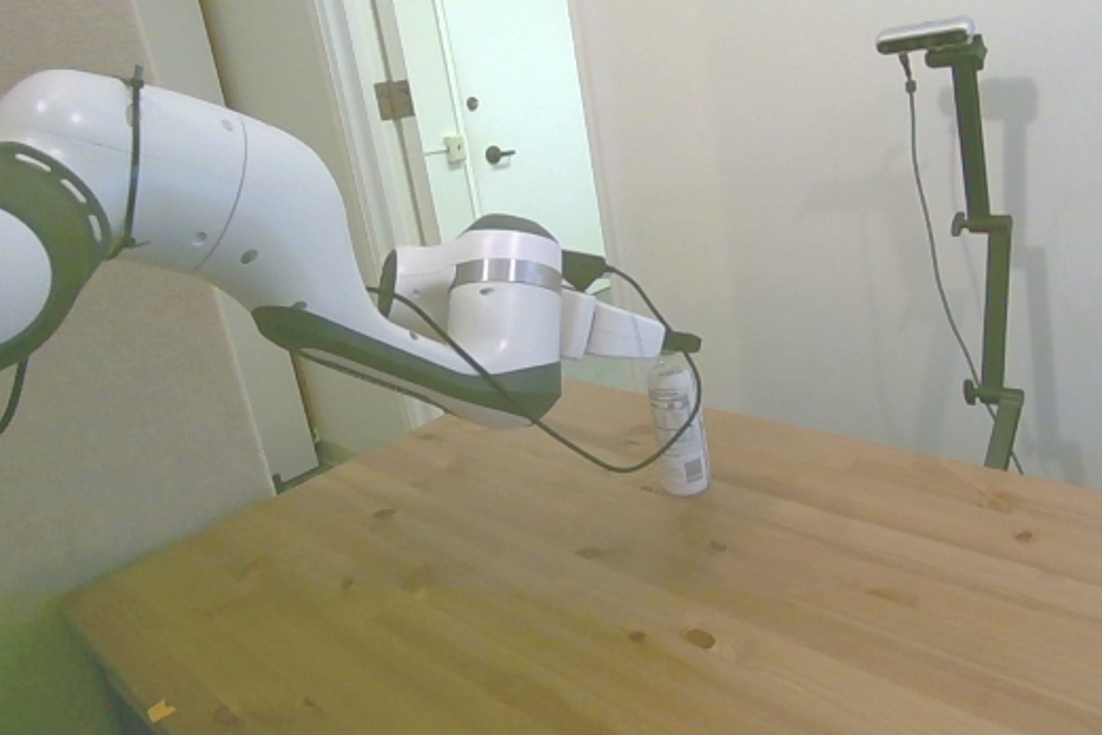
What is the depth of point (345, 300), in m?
0.566
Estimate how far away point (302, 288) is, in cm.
54.6
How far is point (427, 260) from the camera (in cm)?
73.0
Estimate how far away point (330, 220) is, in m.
0.553
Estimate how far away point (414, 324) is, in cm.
75.0
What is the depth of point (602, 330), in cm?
79.6
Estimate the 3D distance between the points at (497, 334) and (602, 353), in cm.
14.4
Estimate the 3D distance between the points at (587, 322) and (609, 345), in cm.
3.1
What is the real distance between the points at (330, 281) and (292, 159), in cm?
8.3
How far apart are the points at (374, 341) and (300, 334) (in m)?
0.050
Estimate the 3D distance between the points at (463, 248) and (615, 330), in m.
0.170
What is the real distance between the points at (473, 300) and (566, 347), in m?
0.126
